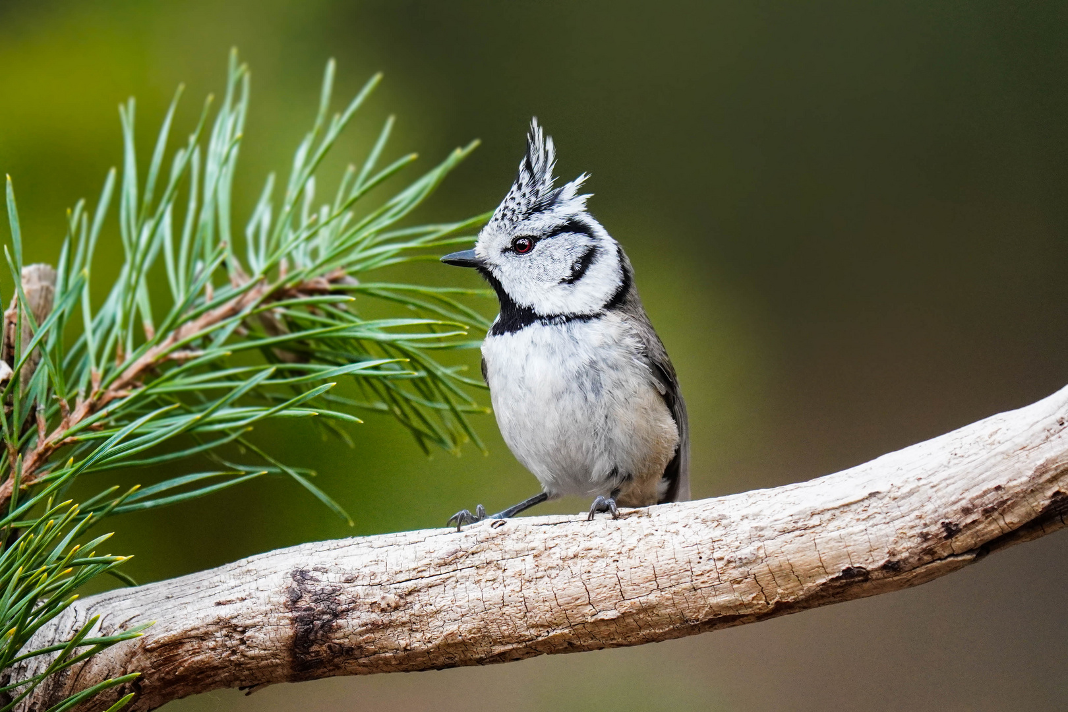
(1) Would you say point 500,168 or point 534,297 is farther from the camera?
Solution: Point 500,168
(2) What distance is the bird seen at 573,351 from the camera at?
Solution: 0.268 meters
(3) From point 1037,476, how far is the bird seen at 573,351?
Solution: 0.102 meters
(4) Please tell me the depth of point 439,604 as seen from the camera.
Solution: 0.208 meters
